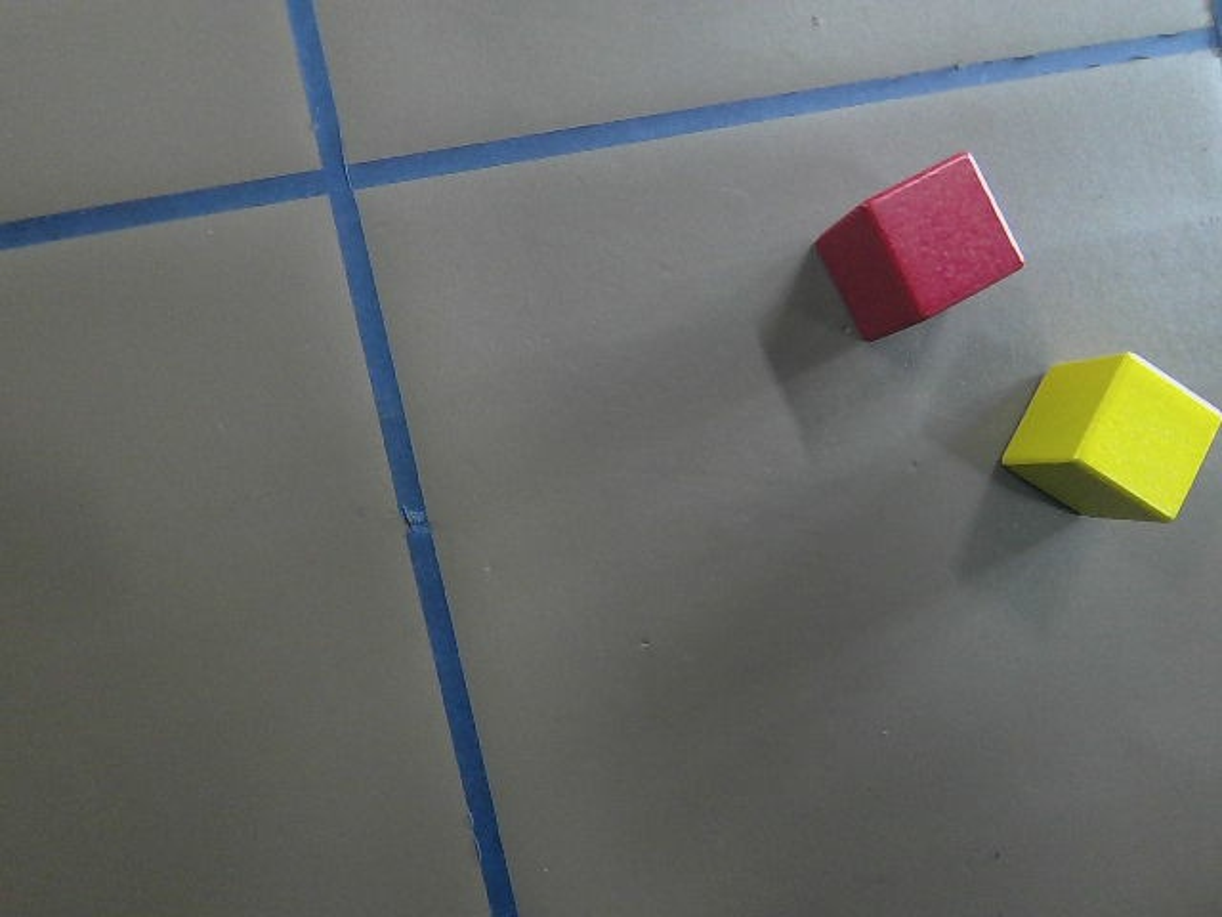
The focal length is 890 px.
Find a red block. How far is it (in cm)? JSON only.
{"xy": [927, 243], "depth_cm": 32.4}
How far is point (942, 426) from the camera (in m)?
0.376
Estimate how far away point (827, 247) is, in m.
0.360
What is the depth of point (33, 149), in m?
0.322
